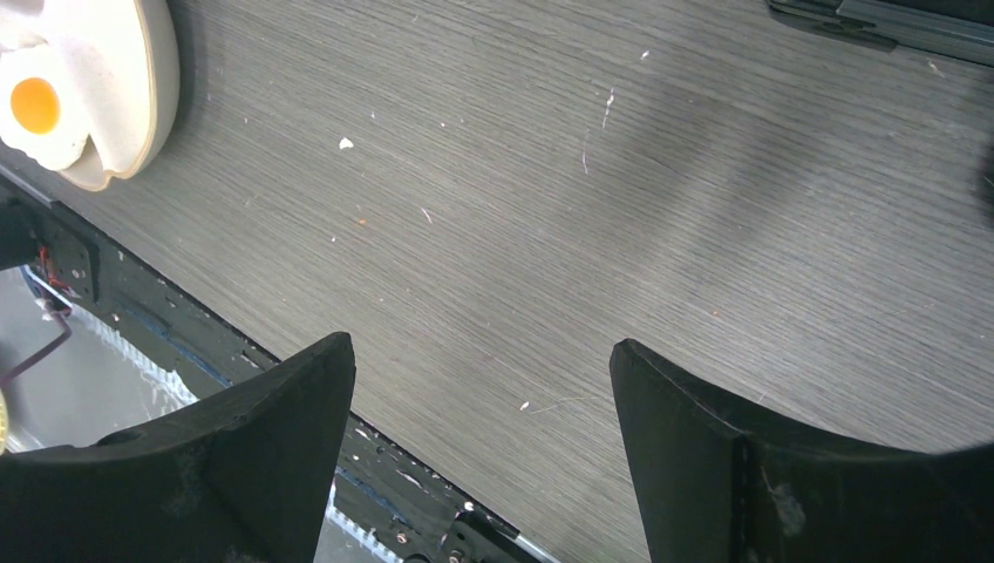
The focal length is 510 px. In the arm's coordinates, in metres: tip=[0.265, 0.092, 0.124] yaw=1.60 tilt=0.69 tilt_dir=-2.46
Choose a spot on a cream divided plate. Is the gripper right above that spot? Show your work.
Cream divided plate: pixel (88, 52)
Where the gripper would land: (591, 252)
Offset right in the image ≈ -0.342 m
Offset up in the image ≈ 0.104 m
Image right, in the arm's axes = (cos(yaw), sin(yaw)) = (cos(1.60), sin(1.60)) = (-0.029, 1.000)
Image up, in the arm's axes = (-sin(yaw), cos(yaw)) = (-1.000, -0.029)
Move = offset right · image right + offset up · image up = -0.342 · (-0.029, 1.000) + 0.104 · (-1.000, -0.029) = (-0.094, -0.345) m
Goal = tip + move = (0.265, 0.092) + (-0.094, -0.345) = (0.171, -0.253) m
Distance to move = √((-0.094)² + (-0.345)²) = 0.358 m
Lined up (within 0.02 m)? 0.358 ≥ 0.02, so no
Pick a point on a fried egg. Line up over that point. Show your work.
Fried egg: pixel (42, 120)
Where the gripper would land: (591, 252)
Offset right in the image ≈ -0.407 m
Offset up in the image ≈ 0.060 m
Image right, in the arm's axes = (cos(yaw), sin(yaw)) = (cos(1.60), sin(1.60)) = (-0.029, 1.000)
Image up, in the arm's axes = (-sin(yaw), cos(yaw)) = (-1.000, -0.029)
Move = offset right · image right + offset up · image up = -0.407 · (-0.029, 1.000) + 0.060 · (-1.000, -0.029) = (-0.048, -0.409) m
Goal = tip + move = (0.265, 0.092) + (-0.048, -0.409) = (0.217, -0.317) m
Distance to move = √((-0.048)² + (-0.409)²) = 0.412 m
Lined up already (within 0.02 m)? 0.412 ≥ 0.02, so no
